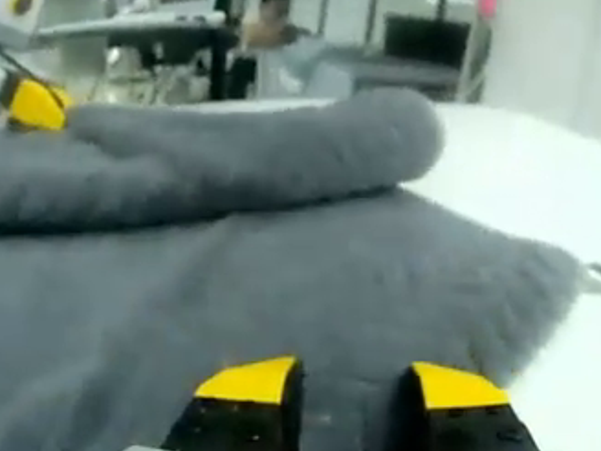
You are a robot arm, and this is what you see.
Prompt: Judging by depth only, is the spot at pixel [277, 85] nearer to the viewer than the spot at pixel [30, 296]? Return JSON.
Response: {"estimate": false}

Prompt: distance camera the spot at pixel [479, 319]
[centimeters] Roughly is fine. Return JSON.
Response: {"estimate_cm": 15}

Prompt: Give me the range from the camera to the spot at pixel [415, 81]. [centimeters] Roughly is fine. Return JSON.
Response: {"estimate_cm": 225}

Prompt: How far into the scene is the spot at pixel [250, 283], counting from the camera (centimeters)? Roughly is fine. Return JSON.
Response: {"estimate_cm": 17}

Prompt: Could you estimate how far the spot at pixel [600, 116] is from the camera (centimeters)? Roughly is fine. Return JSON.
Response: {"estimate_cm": 182}

